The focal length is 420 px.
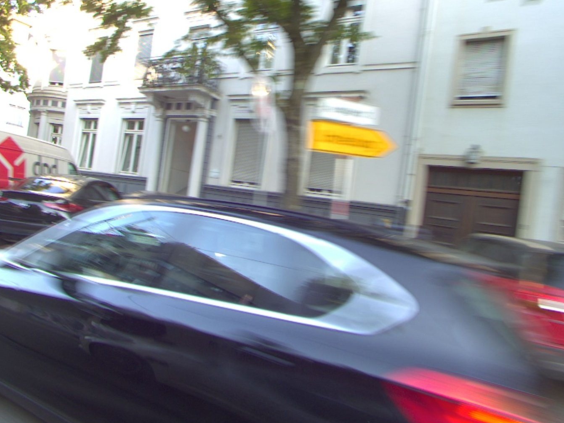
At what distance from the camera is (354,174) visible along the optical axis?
1178 centimetres

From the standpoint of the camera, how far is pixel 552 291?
14.0ft

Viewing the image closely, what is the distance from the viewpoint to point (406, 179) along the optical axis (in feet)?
36.1

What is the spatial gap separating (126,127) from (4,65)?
456cm

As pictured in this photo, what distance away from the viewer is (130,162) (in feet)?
56.2

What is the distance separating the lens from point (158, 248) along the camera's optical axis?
12.7 feet

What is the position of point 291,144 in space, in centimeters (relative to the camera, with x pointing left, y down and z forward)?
(-14, -104, 675)

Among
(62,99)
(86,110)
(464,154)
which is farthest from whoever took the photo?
(62,99)

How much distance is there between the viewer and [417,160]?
1098cm

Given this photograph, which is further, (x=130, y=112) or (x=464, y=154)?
(x=130, y=112)

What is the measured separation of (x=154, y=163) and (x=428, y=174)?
9360 millimetres

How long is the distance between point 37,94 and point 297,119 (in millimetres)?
17921

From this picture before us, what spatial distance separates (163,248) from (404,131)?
8.87 metres

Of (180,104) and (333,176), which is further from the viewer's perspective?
(180,104)

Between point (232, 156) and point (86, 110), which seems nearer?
point (232, 156)

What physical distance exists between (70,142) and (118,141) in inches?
128

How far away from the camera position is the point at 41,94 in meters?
19.2

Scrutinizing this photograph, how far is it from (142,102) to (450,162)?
11.4 metres

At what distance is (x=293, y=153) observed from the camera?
22.1 ft

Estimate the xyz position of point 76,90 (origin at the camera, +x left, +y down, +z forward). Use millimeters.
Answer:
(9256, -5237, 18132)

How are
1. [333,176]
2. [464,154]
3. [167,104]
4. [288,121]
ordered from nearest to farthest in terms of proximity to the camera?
[288,121]
[464,154]
[333,176]
[167,104]

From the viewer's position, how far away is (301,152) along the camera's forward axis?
680 cm

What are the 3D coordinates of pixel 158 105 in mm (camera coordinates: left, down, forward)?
(4509, -3712, 14878)
